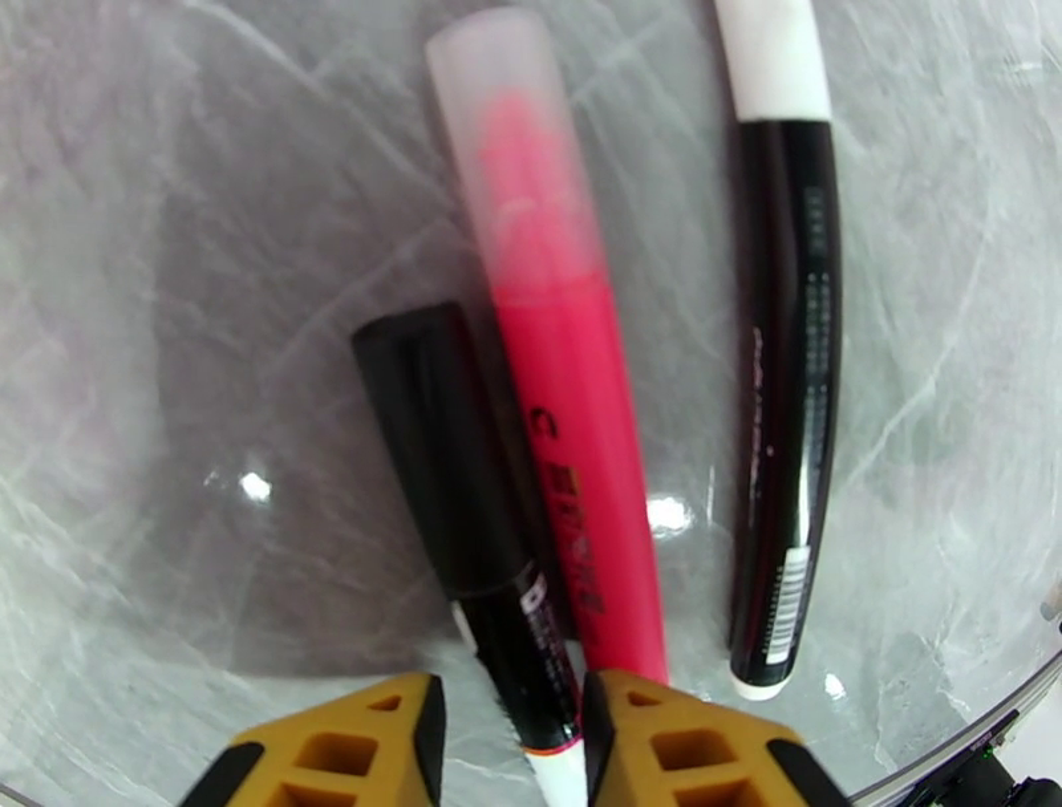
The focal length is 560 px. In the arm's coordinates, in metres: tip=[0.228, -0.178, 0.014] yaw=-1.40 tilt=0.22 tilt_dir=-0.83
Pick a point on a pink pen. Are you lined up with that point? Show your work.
Pink pen: at (571, 438)
Going straight down, the gripper lands at: (533, 693)
Gap right in the image ≈ 0.004 m
Gap up in the image ≈ 0.050 m
Image right, in the arm's axes = (cos(yaw), sin(yaw)) = (cos(-1.40), sin(-1.40)) = (0.170, -0.985)
Image up, in the arm's axes = (-sin(yaw), cos(yaw)) = (0.985, 0.170)
Move = gap right · image right + gap up · image up = 0.004 · (0.170, -0.985) + 0.050 · (0.985, 0.170) = (0.050, 0.005) m
Goal = tip + move = (0.228, -0.178) + (0.050, 0.005) = (0.278, -0.173) m
Length of the move = √(0.050² + 0.005²) = 0.050 m
Lined up (within 0.02 m)? 0.050 ≥ 0.02, so no
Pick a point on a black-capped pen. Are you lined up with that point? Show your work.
Black-capped pen: at (458, 490)
Going straight down, the gripper lands at: (533, 693)
Gap right in the image ≈ -0.012 m
Gap up in the image ≈ 0.045 m
Image right, in the arm's axes = (cos(yaw), sin(yaw)) = (cos(-1.40), sin(-1.40)) = (0.170, -0.985)
Image up, in the arm's axes = (-sin(yaw), cos(yaw)) = (0.985, 0.170)
Move = gap right · image right + gap up · image up = -0.012 · (0.170, -0.985) + 0.045 · (0.985, 0.170) = (0.042, 0.019) m
Goal = tip + move = (0.228, -0.178) + (0.042, 0.019) = (0.270, -0.159) m
Length of the move = √(0.042² + 0.019²) = 0.046 m
Lined up (within 0.02 m)? 0.046 ≥ 0.02, so no
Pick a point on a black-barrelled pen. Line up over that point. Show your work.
Black-barrelled pen: at (785, 397)
Going straight down, the gripper lands at: (533, 693)
Gap right in the image ≈ 0.038 m
Gap up in the image ≈ 0.053 m
Image right, in the arm's axes = (cos(yaw), sin(yaw)) = (cos(-1.40), sin(-1.40)) = (0.170, -0.985)
Image up, in the arm's axes = (-sin(yaw), cos(yaw)) = (0.985, 0.170)
Move = gap right · image right + gap up · image up = 0.038 · (0.170, -0.985) + 0.053 · (0.985, 0.170) = (0.059, -0.028) m
Goal = tip + move = (0.228, -0.178) + (0.059, -0.028) = (0.287, -0.206) m
Length of the move = √(0.059² + (-0.028)²) = 0.065 m
Lined up before moving (within 0.02 m)? 0.065 ≥ 0.02, so no
